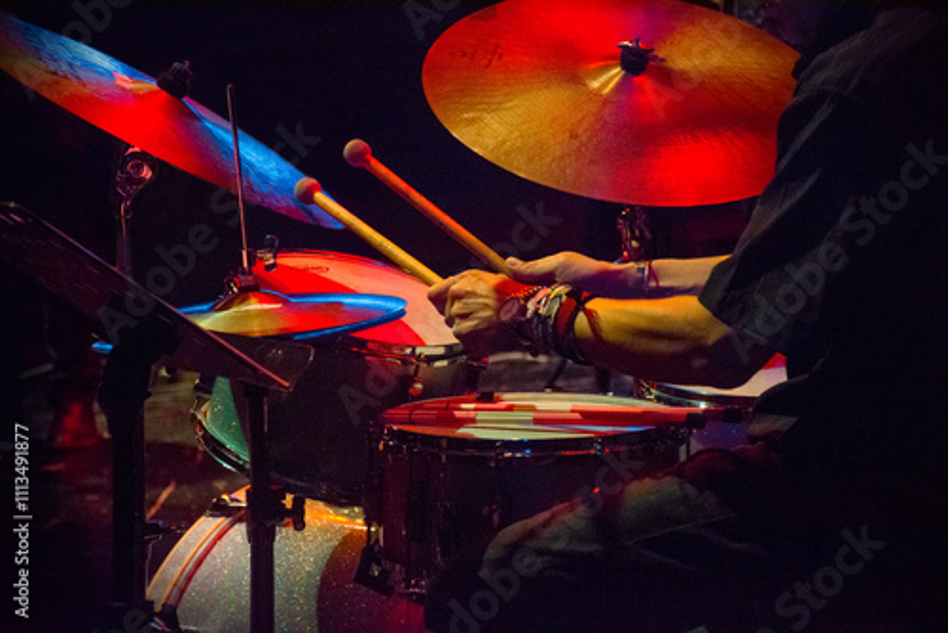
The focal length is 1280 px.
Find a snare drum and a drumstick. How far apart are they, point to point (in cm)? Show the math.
Snare drum: pixel (495, 470), depth ≈ 138.5 cm
Drumstick: pixel (421, 203), depth ≈ 147.2 cm
Difference in the image plane ≈ 30.9 cm
Depth difference = 147.2 - 138.5 = 8.7 cm
Total distance = sqrt(difference in the image plane^2 + depth difference^2) = sqrt(30.9^2 + 8.7^2) = 32.1 cm
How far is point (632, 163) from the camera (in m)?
1.50
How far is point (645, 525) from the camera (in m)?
1.18
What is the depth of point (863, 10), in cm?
111.2
